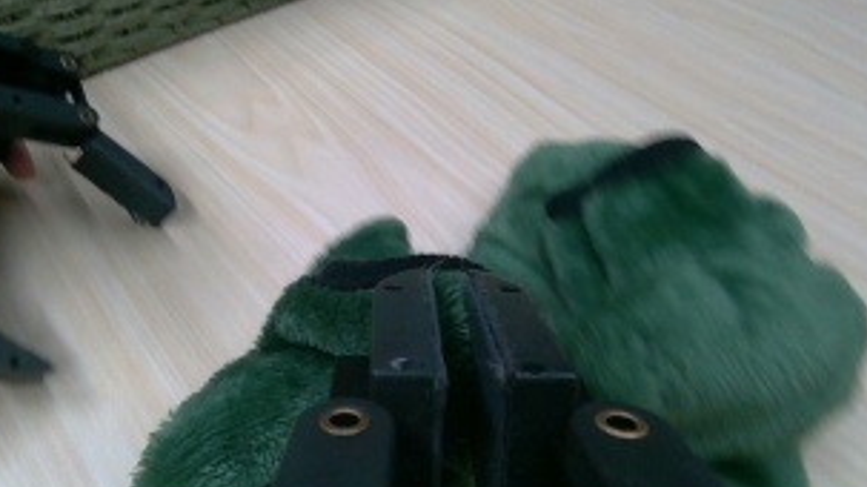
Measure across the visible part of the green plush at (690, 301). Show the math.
True span ~ 12.6 cm
Opposite edges: (515, 171), (835, 408)
Span in pixels = sqrt((835 - 515)**2 + (408 - 171)**2) = 398 px
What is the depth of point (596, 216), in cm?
19.4
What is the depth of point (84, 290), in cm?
24.4
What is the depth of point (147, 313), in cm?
23.7
